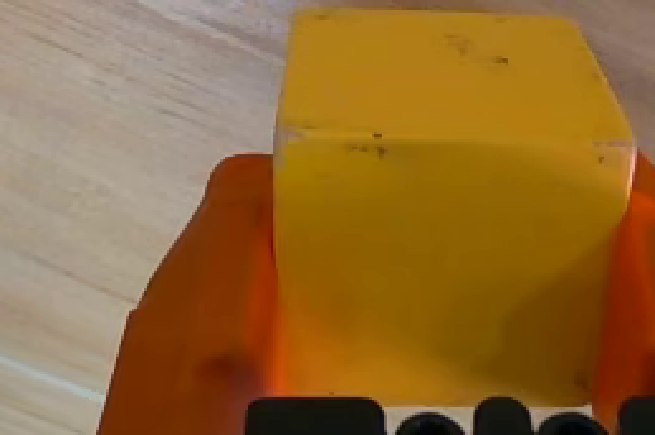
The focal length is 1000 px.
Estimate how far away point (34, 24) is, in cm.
19.5
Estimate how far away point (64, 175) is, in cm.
20.9
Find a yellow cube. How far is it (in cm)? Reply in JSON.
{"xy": [453, 145], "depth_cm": 11.4}
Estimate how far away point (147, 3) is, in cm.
19.3
